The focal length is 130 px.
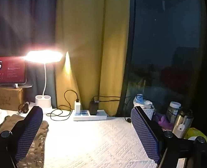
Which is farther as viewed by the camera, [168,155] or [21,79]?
[21,79]

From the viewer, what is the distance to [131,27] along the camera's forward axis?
624mm

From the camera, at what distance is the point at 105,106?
0.722m

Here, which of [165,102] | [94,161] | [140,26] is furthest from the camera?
[165,102]

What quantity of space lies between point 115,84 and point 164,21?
49.4 centimetres

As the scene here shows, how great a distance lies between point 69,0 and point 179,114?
0.679m

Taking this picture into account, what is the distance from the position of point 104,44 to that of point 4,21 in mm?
620

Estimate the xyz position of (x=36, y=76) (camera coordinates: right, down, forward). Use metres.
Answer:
(-0.375, -0.035, 0.654)

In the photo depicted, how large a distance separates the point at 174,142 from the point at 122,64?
0.520m

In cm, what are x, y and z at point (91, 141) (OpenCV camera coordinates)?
(-4.6, 24.8, 51.3)

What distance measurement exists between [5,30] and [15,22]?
10.0 centimetres

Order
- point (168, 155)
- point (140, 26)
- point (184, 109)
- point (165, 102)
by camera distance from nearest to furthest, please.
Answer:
1. point (168, 155)
2. point (184, 109)
3. point (140, 26)
4. point (165, 102)

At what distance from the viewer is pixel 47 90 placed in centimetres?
68.5

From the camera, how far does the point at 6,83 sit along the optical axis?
21.42 inches

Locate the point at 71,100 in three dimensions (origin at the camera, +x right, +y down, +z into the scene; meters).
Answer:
(-0.178, 0.092, 0.696)

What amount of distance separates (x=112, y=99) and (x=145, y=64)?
10.55 inches

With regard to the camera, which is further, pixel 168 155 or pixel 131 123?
pixel 131 123

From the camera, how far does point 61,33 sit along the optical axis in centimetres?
53.1

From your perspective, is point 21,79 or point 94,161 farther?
point 21,79

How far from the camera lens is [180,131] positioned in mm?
444

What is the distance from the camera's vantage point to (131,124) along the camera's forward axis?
65.7 centimetres

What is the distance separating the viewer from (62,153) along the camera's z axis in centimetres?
41.8

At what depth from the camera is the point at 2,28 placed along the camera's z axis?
0.545 metres
